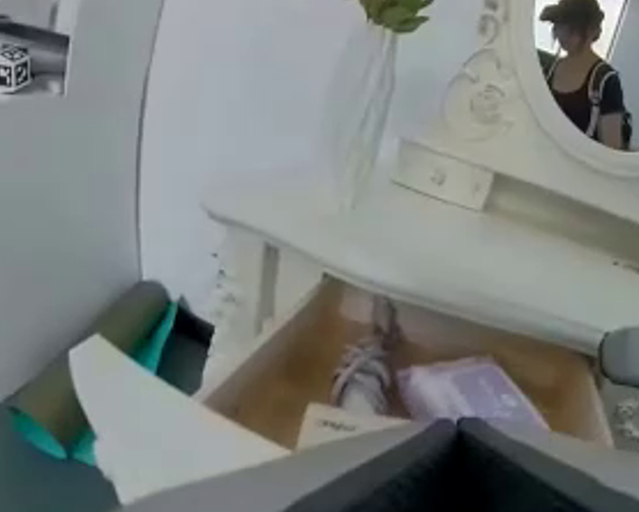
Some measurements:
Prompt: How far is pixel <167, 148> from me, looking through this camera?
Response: about 102 centimetres

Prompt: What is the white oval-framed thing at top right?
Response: A mirror

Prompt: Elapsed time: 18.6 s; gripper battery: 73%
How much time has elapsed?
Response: The elapsed time is 18.6 s.

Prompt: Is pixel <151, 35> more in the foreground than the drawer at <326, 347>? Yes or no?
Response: no

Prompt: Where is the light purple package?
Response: In the open drawer

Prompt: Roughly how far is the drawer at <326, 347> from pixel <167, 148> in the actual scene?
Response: about 88 centimetres

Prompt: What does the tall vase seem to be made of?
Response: Clear glass or plastic

